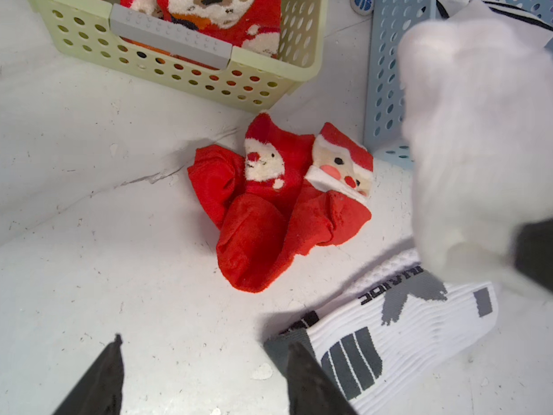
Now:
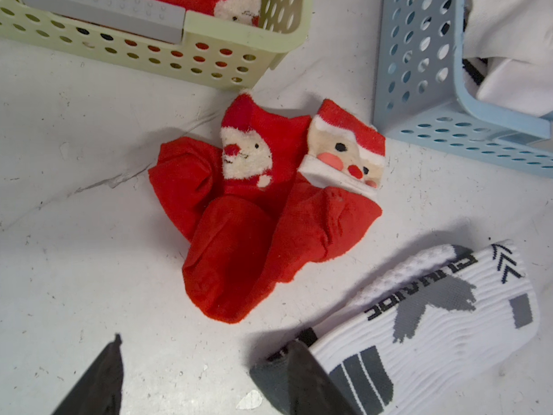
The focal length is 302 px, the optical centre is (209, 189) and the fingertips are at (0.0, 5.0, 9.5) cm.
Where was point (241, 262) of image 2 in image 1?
[262, 245]
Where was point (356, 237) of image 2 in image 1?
[353, 231]
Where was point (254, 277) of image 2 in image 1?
[273, 257]
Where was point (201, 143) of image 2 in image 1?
[227, 150]
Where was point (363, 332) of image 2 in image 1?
[357, 315]
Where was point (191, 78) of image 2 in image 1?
[219, 98]
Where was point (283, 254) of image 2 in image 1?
[299, 234]
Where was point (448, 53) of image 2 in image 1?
[422, 94]
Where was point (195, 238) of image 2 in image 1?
[225, 225]
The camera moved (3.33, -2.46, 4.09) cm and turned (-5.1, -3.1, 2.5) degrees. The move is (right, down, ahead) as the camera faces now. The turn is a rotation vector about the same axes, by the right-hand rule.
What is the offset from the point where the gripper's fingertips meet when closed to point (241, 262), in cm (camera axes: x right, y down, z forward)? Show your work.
Match in image 1: (262, 245)
Lens distortion: small
Corrected for the turn = (262, 245) rotated by (5.1, 3.1, -2.5) degrees = (280, 215)
Parallax in y = 215 − 262 = -47 px
Pixels from centre = 215 − 189 = 26 px
Depth = (focal length × move down − pixels from centre × move ahead) / parallax = (302 × (-2.46) − 26 × 4.09) / (-47) = (-742.92 − 106.34) / (-47) = -849.26 / (-47) = 18.1 cm
Right of the camera ≈ 1.9 cm
Down from the camera ≈ 4.1 cm
Offset = (right, down, depth) − fingertips = (1.9, 4.1, 18.1) − (0.0, 5.0, 9.5) = (1.9, -0.9, 8.6) cm
Between the fingers? no
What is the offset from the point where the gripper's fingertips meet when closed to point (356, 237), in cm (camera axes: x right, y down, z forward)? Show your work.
Match in image 1: (353, 231)
Lens distortion: small
Corrected for the turn = (353, 231) rotated by (5.1, 3.1, -2.5) degrees = (374, 198)
Parallax in y = 198 − 237 = -39 px
Pixels from centre = 198 − 189 = 9 px
Depth = (focal length × move down − pixels from centre × move ahead) / parallax = (302 × (-2.46) − 9 × 4.09) / (-39) = (-742.92 − 36.81) / (-39) = -779.73 / (-39) = 20.0 cm
Right of the camera ≈ 9.8 cm
Down from the camera ≈ 3.0 cm
Offset = (right, down, depth) − fingertips = (9.8, 3.0, 20.0) − (0.0, 5.0, 9.5) = (9.8, -2.0, 10.5) cm
Between the fingers? no
